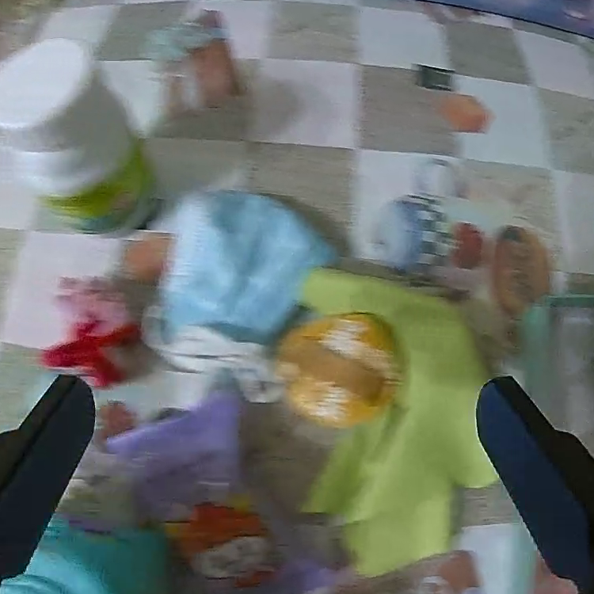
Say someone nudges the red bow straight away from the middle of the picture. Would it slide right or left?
left
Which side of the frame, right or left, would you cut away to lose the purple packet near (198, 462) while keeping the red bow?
right
